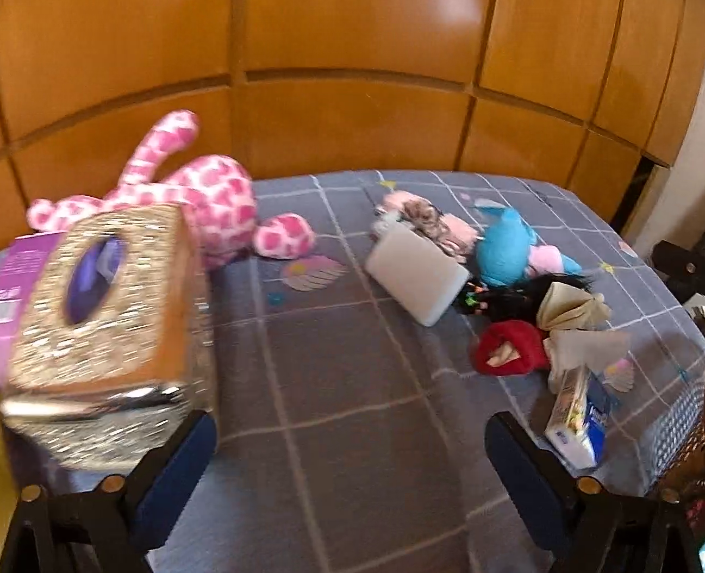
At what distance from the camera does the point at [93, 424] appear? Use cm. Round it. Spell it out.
Eleven centimetres.
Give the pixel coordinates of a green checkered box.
Green checkered box not found.
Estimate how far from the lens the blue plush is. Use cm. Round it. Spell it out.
Thirty-two centimetres.
